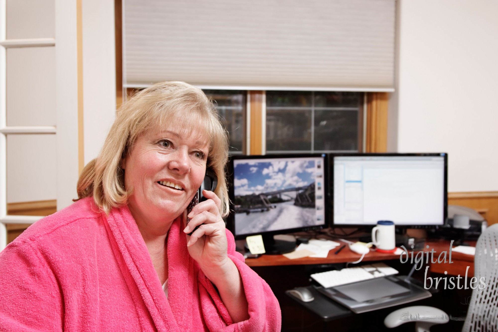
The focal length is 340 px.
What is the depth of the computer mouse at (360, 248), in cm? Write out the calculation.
Opposite edges: (348, 245), (369, 250)
Real size ~ 11.0 cm
Size in pixels = sqrt((369 - 348)**2 + (250 - 245)**2) = 22 px
Distance from the camera = focal length * real size / size in pixels = 340 * 11.0 / 22 = 170.0 cm
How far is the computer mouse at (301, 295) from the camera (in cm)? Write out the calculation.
Opposite edges: (286, 291), (314, 298)
Real size ~ 12.5 cm
Size in pixels = sqrt((314 - 286)**2 + (298 - 291)**2) = 29 px
Distance from the camera = focal length * real size / size in pixels = 340 * 12.5 / 29 = 146.6 cm
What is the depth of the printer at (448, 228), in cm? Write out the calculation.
Opposite edges: (428, 229), (479, 235)
Real size ~ 30.2 cm
Size in pixels = sqrt((479 - 428)**2 + (235 - 229)**2) = 51 px
Distance from the camera = focal length * real size / size in pixels = 340 * 30.2 / 51 = 201.3 cm
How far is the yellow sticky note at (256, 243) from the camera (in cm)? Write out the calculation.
Opposite edges: (253, 235), (257, 254)
Real size ~ 9.6 cm
Size in pixels = sqrt((257 - 253)**2 + (254 - 235)**2) = 19 px
Distance from the camera = focal length * real size / size in pixels = 340 * 9.6 / 19 = 171.8 cm
